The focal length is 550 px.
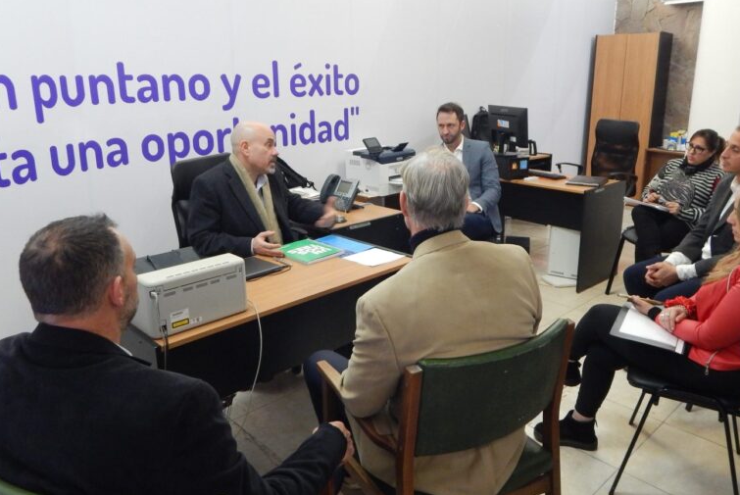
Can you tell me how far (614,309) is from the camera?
2.17 m

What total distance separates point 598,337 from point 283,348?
1.27 m

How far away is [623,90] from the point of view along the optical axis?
6577 millimetres

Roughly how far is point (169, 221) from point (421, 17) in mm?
2786

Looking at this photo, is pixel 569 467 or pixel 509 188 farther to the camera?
pixel 509 188

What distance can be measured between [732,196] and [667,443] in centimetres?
140

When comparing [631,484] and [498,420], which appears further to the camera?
[631,484]

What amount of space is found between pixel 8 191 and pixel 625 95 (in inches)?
252

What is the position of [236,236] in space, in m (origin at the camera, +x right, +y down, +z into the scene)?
(-0.67, -0.05, 2.76)

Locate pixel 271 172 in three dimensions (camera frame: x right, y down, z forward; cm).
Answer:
(-52, -40, 290)

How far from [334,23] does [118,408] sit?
3.72 m

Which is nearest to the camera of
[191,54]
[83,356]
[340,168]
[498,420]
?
[83,356]

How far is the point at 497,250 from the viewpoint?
144cm

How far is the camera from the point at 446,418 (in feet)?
4.15

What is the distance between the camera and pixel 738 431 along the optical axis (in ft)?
7.76

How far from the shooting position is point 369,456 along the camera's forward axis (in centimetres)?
150

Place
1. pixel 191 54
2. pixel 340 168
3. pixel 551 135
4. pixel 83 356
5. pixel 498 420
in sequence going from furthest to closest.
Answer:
pixel 551 135 > pixel 340 168 > pixel 191 54 > pixel 498 420 > pixel 83 356

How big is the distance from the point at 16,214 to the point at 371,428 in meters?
2.32

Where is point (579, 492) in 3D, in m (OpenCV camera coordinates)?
(0.80, 0.93, 2.03)

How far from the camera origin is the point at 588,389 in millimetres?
2163

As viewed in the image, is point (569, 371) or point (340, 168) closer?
point (569, 371)

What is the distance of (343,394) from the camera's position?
4.73 ft

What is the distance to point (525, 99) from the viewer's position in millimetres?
5995
